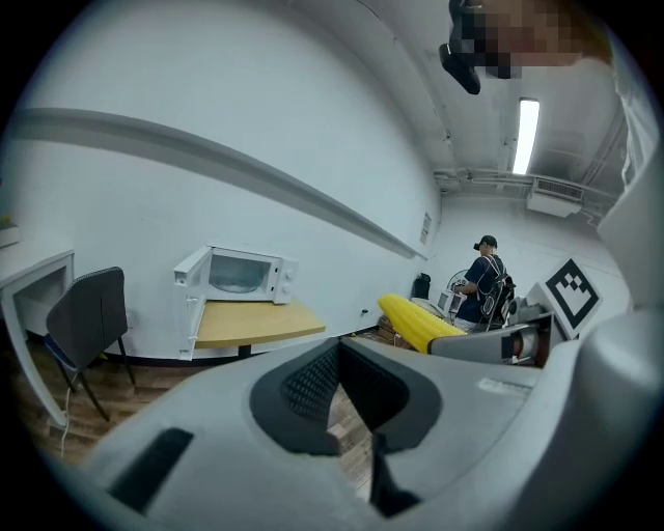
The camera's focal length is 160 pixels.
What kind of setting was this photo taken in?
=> It was taken indoors, in a room with white walls.
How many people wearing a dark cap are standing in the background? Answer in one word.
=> One
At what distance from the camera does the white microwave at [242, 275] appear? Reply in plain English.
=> That's 0.898 m.
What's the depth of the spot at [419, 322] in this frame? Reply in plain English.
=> 0.152 m, roughly.
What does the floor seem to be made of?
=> Wood or wood-look planks
